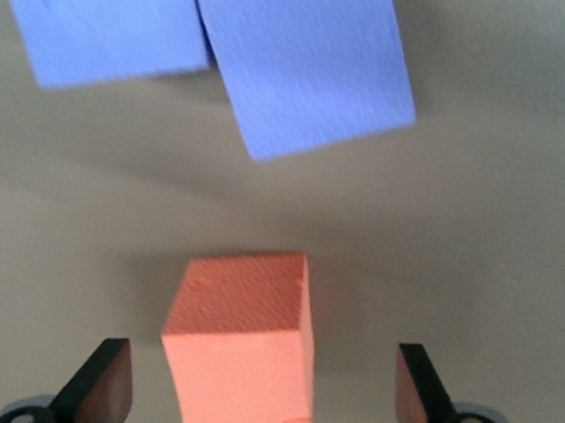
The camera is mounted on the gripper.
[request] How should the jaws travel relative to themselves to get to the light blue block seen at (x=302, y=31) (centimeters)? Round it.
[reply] right by 1 cm, then up by 11 cm, then forward by 1 cm
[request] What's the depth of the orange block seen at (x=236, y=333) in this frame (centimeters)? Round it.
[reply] approximately 22 cm
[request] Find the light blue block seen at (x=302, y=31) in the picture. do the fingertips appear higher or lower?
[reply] lower
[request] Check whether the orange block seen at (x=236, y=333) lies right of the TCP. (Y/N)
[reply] N
